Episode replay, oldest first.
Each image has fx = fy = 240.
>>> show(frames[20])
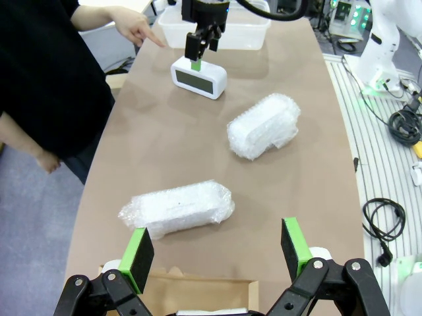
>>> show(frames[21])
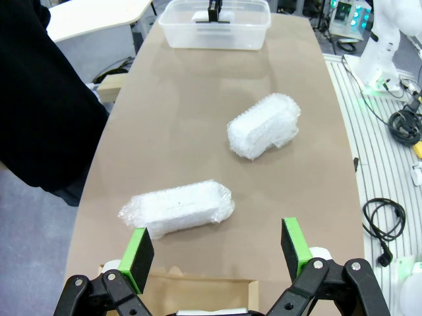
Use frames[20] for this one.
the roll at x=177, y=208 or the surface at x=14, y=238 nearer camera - The roll at x=177, y=208.
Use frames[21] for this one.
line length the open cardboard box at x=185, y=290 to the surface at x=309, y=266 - 344 mm.
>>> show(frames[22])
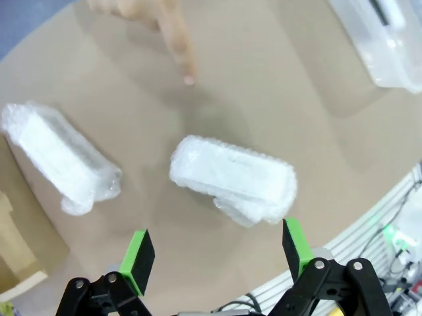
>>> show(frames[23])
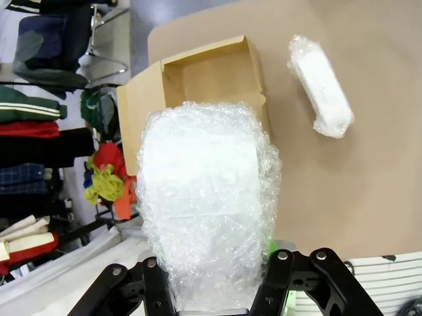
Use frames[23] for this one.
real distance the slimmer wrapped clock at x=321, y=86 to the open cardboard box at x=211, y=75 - 246 mm.
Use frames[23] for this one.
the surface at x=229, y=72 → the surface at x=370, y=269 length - 661 mm.
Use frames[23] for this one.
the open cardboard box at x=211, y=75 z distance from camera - 506 mm.
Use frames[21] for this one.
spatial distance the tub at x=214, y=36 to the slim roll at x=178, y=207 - 508 mm.
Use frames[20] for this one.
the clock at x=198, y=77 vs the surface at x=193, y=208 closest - The surface at x=193, y=208.
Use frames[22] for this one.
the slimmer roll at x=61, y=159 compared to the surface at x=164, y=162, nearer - The slimmer roll at x=61, y=159.
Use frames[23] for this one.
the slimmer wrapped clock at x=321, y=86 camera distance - 357 mm.
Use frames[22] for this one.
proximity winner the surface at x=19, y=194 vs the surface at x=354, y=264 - The surface at x=354, y=264.
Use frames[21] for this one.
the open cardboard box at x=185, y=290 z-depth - 378 mm.
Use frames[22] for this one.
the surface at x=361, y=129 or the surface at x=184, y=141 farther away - The surface at x=361, y=129.
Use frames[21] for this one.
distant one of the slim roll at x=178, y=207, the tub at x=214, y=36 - The tub.
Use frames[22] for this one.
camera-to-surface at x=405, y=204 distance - 558 mm.
